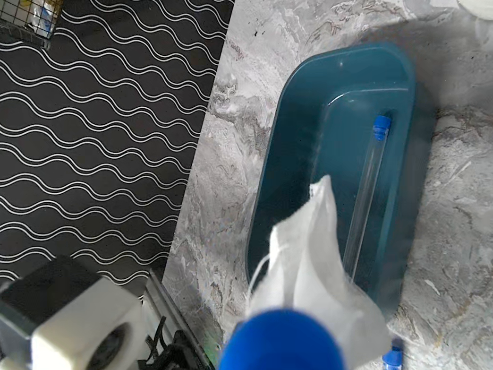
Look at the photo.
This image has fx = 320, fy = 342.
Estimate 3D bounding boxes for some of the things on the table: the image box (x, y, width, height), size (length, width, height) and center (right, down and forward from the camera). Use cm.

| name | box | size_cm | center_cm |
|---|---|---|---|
| teal plastic tray | [246, 43, 189, 274] | [21.5, 16.6, 6.5] | [9.2, -1.1, 30.3] |

